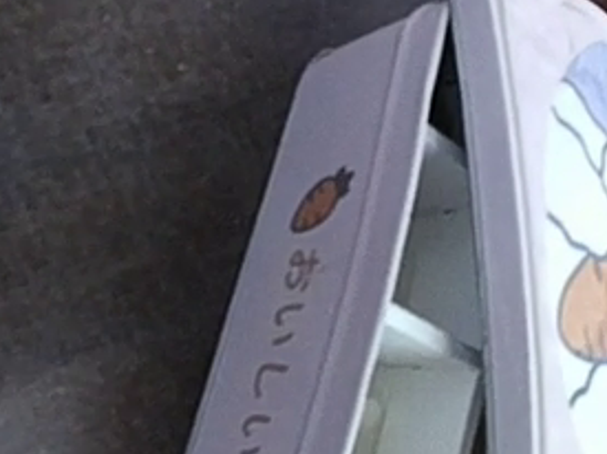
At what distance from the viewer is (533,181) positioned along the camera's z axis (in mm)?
165

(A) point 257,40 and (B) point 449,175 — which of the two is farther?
(A) point 257,40

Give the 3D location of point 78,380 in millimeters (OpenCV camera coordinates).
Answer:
(-53, 37, 168)

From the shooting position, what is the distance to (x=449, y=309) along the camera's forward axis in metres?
0.196

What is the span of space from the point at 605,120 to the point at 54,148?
14.9cm

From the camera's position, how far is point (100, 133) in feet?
0.583

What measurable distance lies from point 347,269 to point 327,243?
0.012 metres

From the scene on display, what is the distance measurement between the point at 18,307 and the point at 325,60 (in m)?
0.109

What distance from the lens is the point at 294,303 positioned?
0.574 ft

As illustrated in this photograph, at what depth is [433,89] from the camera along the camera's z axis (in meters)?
0.181

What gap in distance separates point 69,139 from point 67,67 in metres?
0.019

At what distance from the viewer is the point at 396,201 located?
0.526ft

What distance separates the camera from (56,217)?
0.169 m

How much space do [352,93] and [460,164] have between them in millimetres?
34

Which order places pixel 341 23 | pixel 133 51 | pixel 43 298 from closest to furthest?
pixel 43 298 → pixel 133 51 → pixel 341 23

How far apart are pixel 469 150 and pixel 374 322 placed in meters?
0.048

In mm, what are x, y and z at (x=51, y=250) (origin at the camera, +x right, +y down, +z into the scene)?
(-59, 6, 167)

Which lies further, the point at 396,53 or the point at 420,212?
the point at 420,212

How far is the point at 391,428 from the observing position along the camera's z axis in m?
0.191

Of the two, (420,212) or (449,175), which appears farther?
(420,212)

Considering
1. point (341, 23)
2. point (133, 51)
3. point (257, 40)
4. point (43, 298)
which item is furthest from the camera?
point (341, 23)

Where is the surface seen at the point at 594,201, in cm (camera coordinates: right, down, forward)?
(7.5, -0.6, 18.3)

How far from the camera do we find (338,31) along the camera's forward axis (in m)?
0.231
